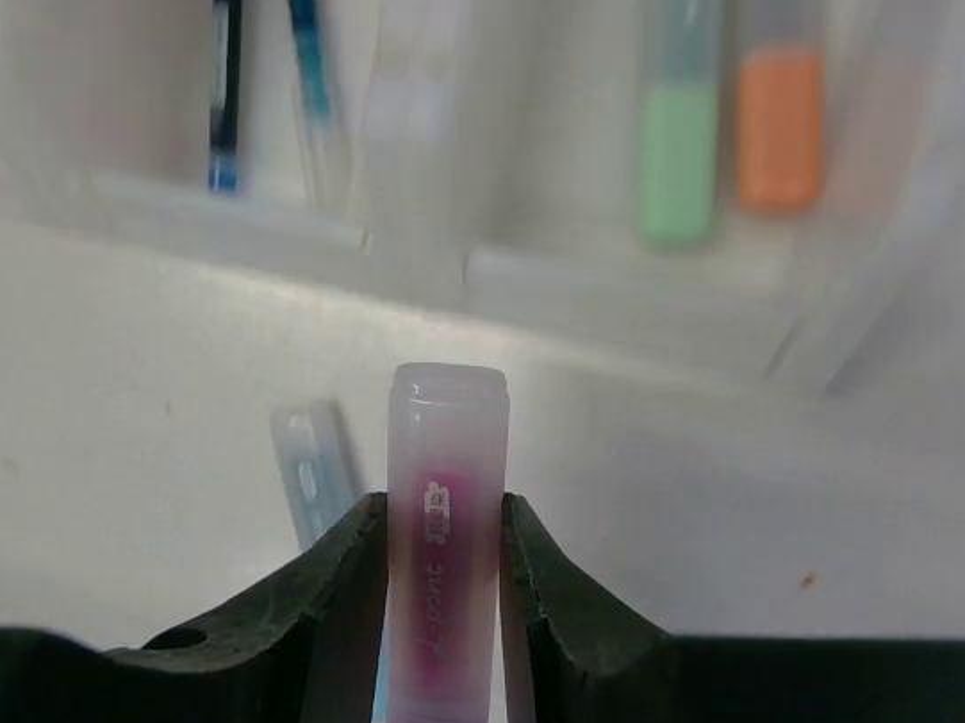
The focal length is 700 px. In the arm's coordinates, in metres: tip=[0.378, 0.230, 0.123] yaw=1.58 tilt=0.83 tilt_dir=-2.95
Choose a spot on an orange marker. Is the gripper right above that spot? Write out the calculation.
Orange marker: at (782, 106)
Where the gripper would land: (443, 511)
Error right in the image ≈ 0.083 m
Error up in the image ≈ 0.108 m
Image right, in the arm's axes = (cos(yaw), sin(yaw)) = (cos(1.58), sin(1.58)) = (-0.009, 1.000)
Image up, in the arm's axes = (-sin(yaw), cos(yaw)) = (-1.000, -0.009)
Move = error right × image right + error up × image up = 0.083 × (-0.009, 1.000) + 0.108 × (-1.000, -0.009) = (-0.109, 0.082) m
Goal = tip + move = (0.378, 0.230) + (-0.109, 0.082) = (0.269, 0.312) m
Length of the move = √((-0.109)² + 0.082²) = 0.136 m
Lined up (within 0.02 m)? 0.136 ≥ 0.02, so no
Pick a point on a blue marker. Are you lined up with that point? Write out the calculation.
Blue marker: at (223, 154)
Where the gripper would land: (443, 511)
Error right in the image ≈ -0.101 m
Error up in the image ≈ 0.107 m
Image right, in the arm's axes = (cos(yaw), sin(yaw)) = (cos(1.58), sin(1.58)) = (-0.009, 1.000)
Image up, in the arm's axes = (-sin(yaw), cos(yaw)) = (-1.000, -0.009)
Move = error right × image right + error up × image up = -0.101 × (-0.009, 1.000) + 0.107 × (-1.000, -0.009) = (-0.106, -0.102) m
Goal = tip + move = (0.378, 0.230) + (-0.106, -0.102) = (0.272, 0.128) m
Length of the move = √((-0.106)² + (-0.102)²) = 0.147 m
Lined up (within 0.02 m)? 0.147 ≥ 0.02, so no
